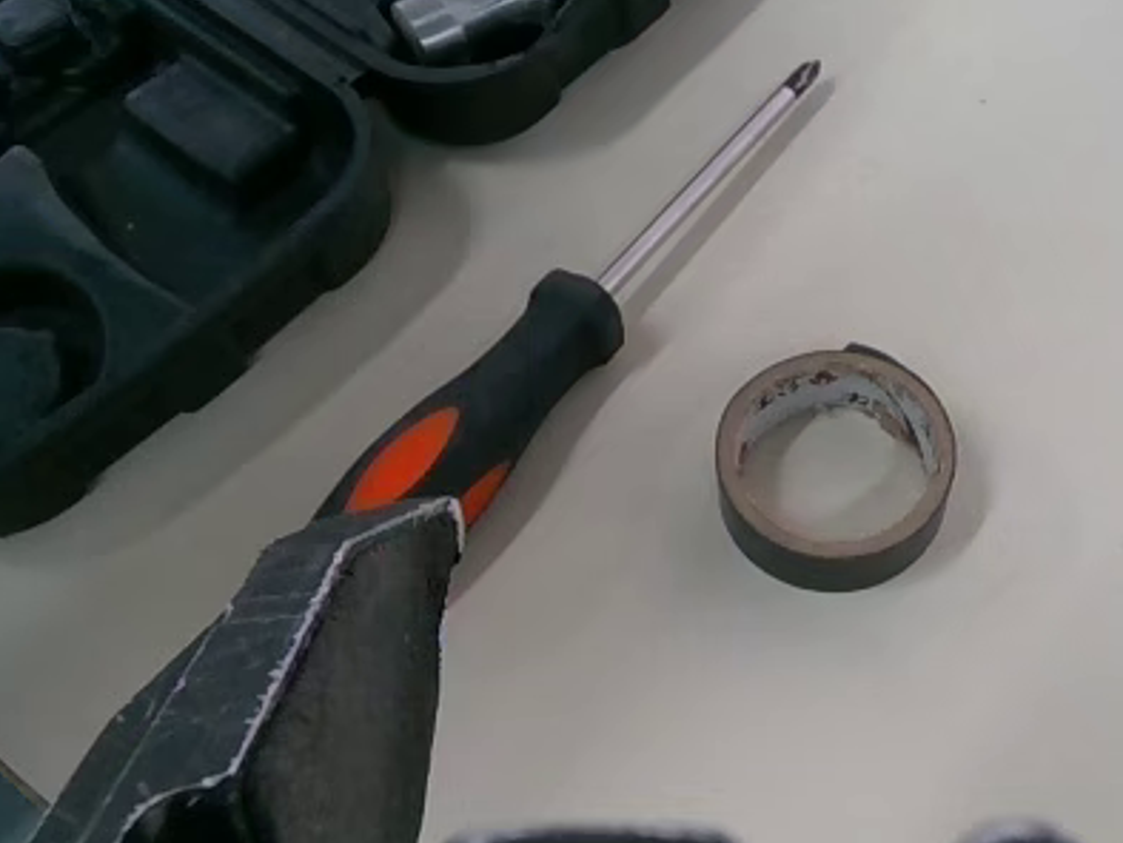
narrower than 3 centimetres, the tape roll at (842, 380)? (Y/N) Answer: N.
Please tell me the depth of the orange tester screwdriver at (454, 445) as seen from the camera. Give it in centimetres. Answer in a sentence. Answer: From where the picture was taken, the orange tester screwdriver at (454, 445) is about 22.8 centimetres away.
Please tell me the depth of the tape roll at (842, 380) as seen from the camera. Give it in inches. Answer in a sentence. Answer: From where the picture was taken, the tape roll at (842, 380) is about 9.5 inches away.
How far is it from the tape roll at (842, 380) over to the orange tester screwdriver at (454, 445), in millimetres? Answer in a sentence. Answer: Going straight from the tape roll at (842, 380) to the orange tester screwdriver at (454, 445) covers 82 millimetres.
